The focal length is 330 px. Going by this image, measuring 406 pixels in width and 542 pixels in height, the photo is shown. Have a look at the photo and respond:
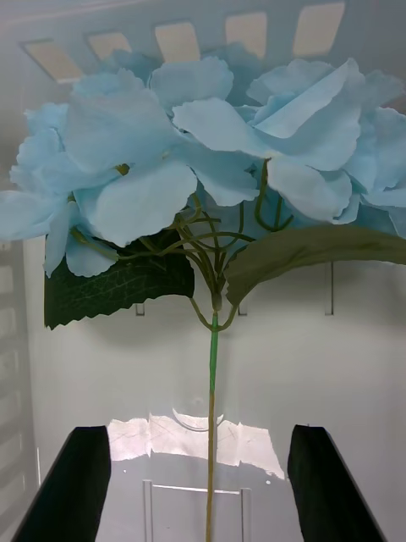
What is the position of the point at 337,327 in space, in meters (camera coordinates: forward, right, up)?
(0.182, 0.075, -0.031)

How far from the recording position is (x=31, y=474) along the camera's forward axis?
0.211m

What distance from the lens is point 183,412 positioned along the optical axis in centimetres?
19.7

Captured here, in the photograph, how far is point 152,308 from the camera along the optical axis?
0.197m

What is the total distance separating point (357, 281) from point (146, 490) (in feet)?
0.586

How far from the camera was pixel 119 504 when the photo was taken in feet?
0.679

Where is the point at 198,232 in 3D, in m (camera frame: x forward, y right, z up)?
(0.184, -0.002, 0.021)

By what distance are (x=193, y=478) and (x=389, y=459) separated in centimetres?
11.4

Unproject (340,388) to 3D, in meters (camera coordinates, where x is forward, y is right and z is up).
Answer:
(0.185, 0.078, -0.066)

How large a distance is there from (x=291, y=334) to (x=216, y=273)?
0.055 metres

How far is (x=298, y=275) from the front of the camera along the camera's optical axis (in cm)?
18.3

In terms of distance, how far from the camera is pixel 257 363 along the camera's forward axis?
190 mm

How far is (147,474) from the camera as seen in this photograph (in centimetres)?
20.3

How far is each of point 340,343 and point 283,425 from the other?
0.057 meters

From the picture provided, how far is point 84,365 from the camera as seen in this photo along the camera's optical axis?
0.673ft

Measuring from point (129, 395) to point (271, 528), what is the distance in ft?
0.377

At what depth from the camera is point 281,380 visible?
18.8cm

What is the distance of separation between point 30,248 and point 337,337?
18.9 centimetres
